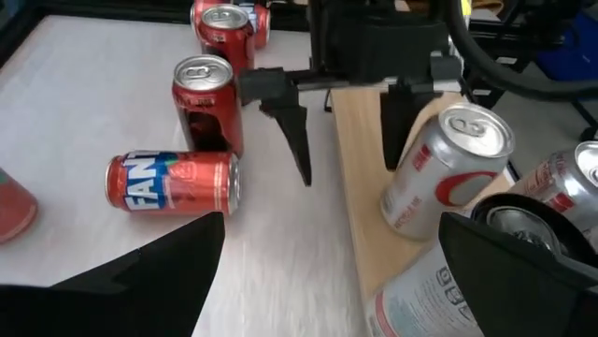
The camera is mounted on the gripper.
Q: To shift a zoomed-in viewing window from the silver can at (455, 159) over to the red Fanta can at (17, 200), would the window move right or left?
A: Left
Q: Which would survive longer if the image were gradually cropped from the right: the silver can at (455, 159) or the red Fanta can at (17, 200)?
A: The red Fanta can
